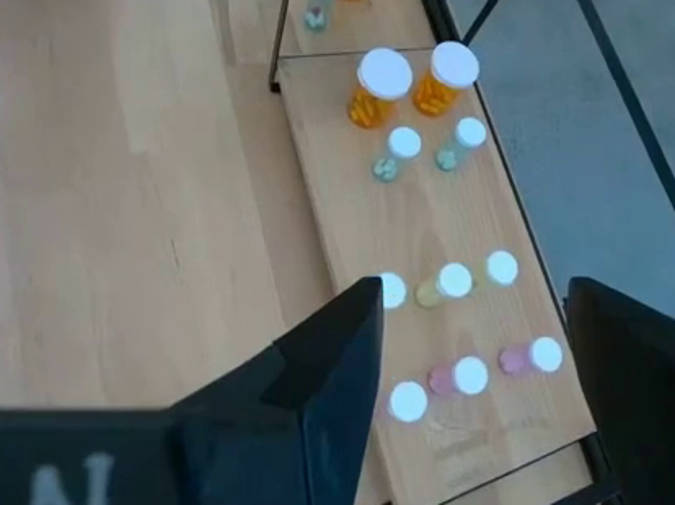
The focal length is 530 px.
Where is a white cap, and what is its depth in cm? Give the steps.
Location: (385, 75)
Edges: (359, 65), (412, 82)
Size in the image = sqrt((412 - 359)**2 + (82 - 65)**2) = 56 px
Actual size ~ 4.6 cm
Distance = focal length * actual size / size in the image = 530 * 4.6 / 56 = 43.5 cm
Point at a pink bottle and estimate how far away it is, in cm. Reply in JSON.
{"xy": [527, 357], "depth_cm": 44.0}
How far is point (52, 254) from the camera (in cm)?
40.8
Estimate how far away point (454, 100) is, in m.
0.506
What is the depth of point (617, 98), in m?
2.022
